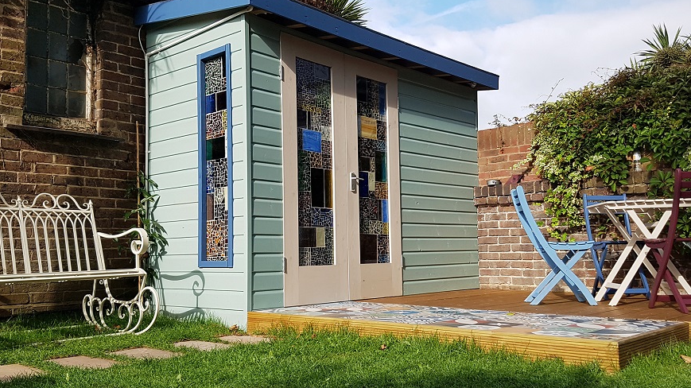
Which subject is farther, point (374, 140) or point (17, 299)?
point (374, 140)

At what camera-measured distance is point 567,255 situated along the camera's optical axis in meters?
5.61

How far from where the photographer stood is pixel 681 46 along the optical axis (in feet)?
34.2

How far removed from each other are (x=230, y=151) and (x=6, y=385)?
250 centimetres

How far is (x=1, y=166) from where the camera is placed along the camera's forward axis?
5.25m

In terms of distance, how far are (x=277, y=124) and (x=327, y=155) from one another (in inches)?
24.6

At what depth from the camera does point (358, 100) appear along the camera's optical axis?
6279 millimetres

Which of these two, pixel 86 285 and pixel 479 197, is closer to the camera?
pixel 86 285

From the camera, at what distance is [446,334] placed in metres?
3.93

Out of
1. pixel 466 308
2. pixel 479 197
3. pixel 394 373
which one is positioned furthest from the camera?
pixel 479 197

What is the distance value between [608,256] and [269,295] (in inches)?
134

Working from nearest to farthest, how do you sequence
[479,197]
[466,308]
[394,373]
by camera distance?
[394,373]
[466,308]
[479,197]

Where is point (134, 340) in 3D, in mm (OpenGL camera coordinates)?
(-1416, -985, -4569)

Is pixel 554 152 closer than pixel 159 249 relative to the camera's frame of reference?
No

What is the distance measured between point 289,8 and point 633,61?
6887mm

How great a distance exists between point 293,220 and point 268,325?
0.94 meters

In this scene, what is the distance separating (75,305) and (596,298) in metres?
4.22

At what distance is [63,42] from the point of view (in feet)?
19.0

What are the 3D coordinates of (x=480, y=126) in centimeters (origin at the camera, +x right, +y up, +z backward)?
(163, 81, -828)

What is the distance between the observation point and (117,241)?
6019 millimetres

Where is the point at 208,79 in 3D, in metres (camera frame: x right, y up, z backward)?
(-1.13, 0.94, -5.60)

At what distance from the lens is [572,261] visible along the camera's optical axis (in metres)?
5.14

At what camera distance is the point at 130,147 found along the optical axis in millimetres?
6093
